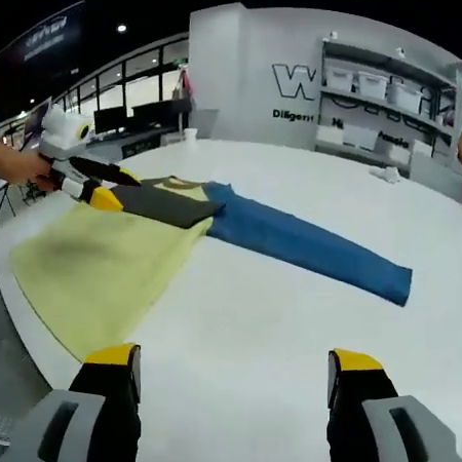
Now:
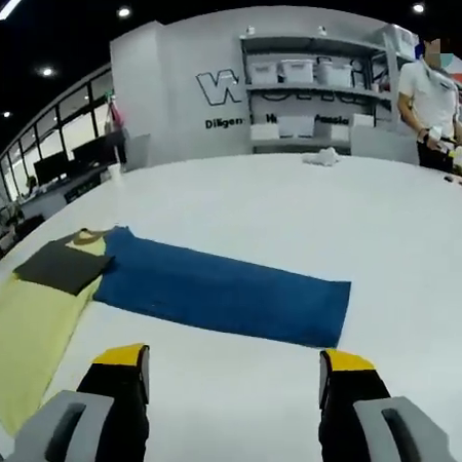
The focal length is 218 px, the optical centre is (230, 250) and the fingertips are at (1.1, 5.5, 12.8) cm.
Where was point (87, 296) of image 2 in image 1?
[201, 230]
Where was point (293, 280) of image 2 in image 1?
[371, 257]
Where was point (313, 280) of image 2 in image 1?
[385, 261]
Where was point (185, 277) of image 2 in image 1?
[295, 235]
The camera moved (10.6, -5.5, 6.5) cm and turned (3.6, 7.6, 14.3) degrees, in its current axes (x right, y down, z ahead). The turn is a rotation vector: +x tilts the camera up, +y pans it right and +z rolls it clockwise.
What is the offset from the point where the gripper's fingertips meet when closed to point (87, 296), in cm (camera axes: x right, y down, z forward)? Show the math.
In image 1: (201, 230)
Lens distortion: too large to triangulate
Depth by eye ≈ 24.5 cm
Right of the camera ≈ -19.3 cm
Down from the camera ≈ 6.2 cm
From the fingertips = (right, down, depth) - fingertips = (-19.3, 6.2, 24.5) - (1.1, 5.5, 12.8) = (-20.4, 0.7, 11.7) cm
If I closed now, would that point be between the fingertips? no
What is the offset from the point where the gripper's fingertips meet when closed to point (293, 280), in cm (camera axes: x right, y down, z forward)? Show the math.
In image 1: (371, 257)
Lens distortion: too large to triangulate
Depth by eye ≈ 24.1 cm
Right of the camera ≈ 7.2 cm
Down from the camera ≈ 3.5 cm
From the fingertips = (right, down, depth) - fingertips = (7.2, 3.5, 24.1) - (1.1, 5.5, 12.8) = (6.1, -2.0, 11.3) cm
If I closed now, would that point be between the fingertips? no
